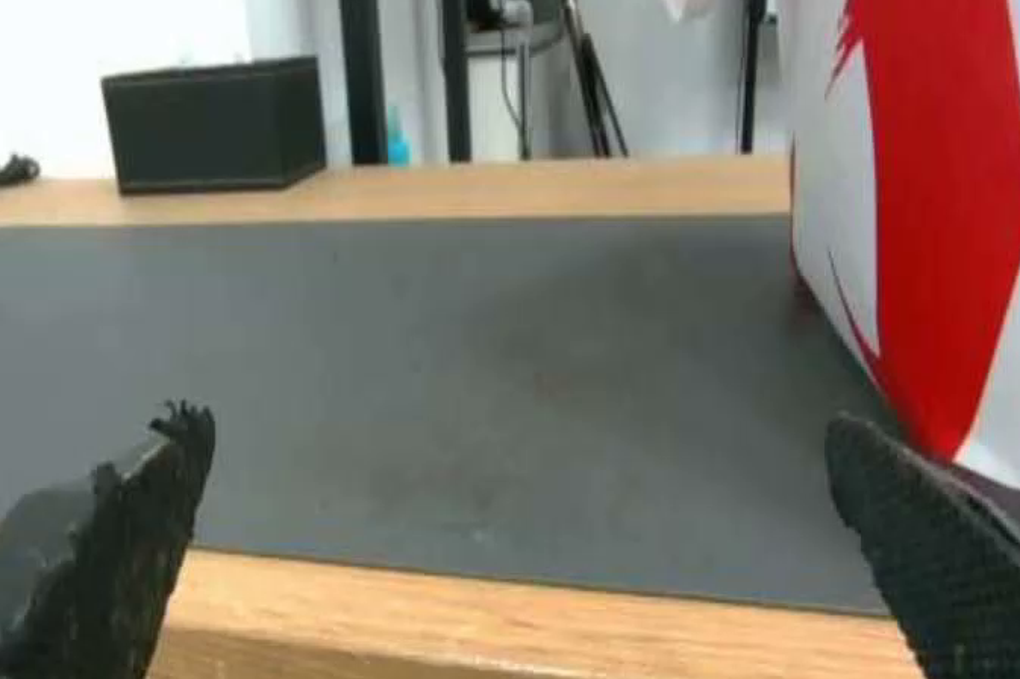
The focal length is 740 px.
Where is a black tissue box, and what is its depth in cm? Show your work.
Location: (196, 128)
Edges: (111, 138), (321, 119)
Size in the image = sqrt((321 - 111)**2 + (138 - 119)**2) = 211 px
True size ~ 22.7 cm
Distance = focal length * true size / size in the image = 740 * 22.7 / 211 = 79.6 cm
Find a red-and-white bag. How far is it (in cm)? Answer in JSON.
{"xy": [984, 41], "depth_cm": 18.8}
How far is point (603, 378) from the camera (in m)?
0.353
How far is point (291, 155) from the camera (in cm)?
80.7
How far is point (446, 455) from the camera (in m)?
0.309
